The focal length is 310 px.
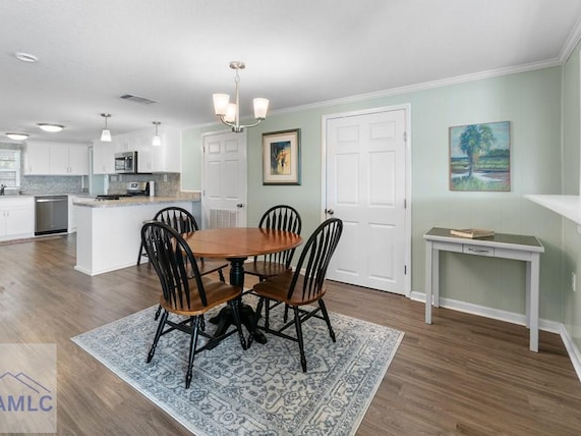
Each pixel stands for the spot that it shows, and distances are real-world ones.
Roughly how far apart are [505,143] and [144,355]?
335 cm

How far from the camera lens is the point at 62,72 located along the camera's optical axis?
2.74 meters

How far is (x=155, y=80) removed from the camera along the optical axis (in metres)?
2.99

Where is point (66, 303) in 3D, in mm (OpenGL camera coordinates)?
(-2226, -845, -3106)

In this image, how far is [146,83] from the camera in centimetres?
304

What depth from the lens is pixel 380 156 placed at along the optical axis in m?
3.41

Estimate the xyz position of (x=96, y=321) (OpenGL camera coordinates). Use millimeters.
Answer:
(-1689, -897, -2715)

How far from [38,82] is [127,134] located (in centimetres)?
307

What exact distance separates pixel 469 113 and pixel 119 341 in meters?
3.54

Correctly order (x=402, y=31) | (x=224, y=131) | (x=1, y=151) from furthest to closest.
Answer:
(x=1, y=151)
(x=224, y=131)
(x=402, y=31)

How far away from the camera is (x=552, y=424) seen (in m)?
1.59

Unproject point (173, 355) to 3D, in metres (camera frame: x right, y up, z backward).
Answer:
(-0.83, -0.97, -2.21)

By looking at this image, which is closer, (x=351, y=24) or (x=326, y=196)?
(x=351, y=24)

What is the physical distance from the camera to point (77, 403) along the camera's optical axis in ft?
5.59

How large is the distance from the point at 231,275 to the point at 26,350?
1.50 m

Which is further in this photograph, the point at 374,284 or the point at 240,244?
the point at 374,284

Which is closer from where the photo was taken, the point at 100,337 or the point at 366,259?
the point at 100,337

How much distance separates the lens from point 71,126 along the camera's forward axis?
17.3 feet

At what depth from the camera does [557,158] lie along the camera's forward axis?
2544 millimetres

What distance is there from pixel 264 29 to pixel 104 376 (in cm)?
242

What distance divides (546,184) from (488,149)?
528 mm

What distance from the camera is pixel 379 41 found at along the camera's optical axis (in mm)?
2210

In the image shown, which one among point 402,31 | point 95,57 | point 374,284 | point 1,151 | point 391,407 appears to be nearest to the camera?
point 391,407
